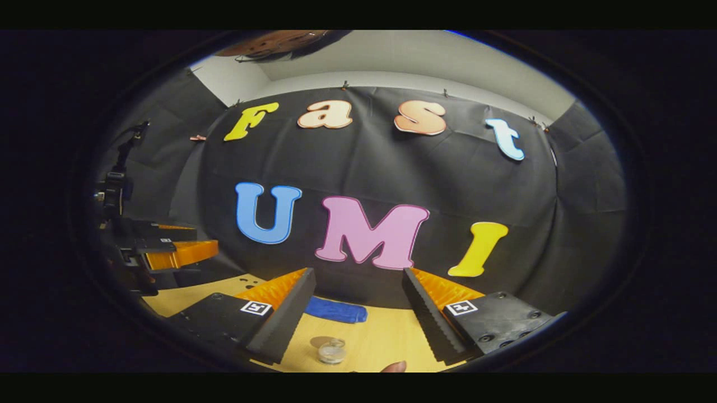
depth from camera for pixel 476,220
62.4 cm

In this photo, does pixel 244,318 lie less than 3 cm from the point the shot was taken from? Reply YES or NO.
NO

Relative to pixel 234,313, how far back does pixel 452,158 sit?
56.3 cm

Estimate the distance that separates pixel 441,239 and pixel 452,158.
36.7 cm

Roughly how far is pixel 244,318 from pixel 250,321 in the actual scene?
0.4 cm

